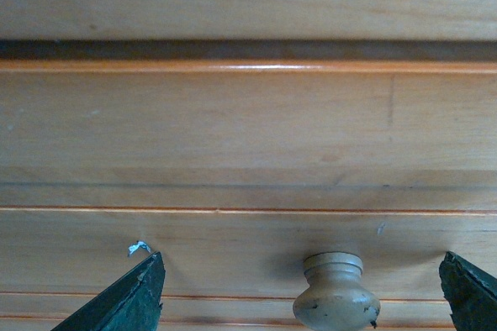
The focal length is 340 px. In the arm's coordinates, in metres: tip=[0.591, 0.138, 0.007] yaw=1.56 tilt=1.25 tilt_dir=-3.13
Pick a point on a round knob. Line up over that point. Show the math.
Round knob: at (335, 291)
Going straight down, the gripper lands at: (296, 260)
Offset right in the picture ≈ 0.010 m
Offset up in the picture ≈ -0.011 m
Picture right, in the arm's axes = (cos(yaw), sin(yaw)) = (cos(1.56), sin(1.56)) = (0.011, 1.000)
Picture up, in the arm's axes = (-sin(yaw), cos(yaw)) = (-1.000, 0.011)
Move = offset right * picture right + offset up * picture up = 0.010 * (0.011, 1.000) + (-0.011) * (-1.000, 0.011) = (0.011, 0.010) m
Goal = tip + move = (0.591, 0.138) + (0.011, 0.010) = (0.602, 0.148) m
Length of the move = sqrt(0.011^2 + 0.010^2) = 0.015 m
Lined up to begin with (within 0.02 m)? 0.015 < 0.02, so yes
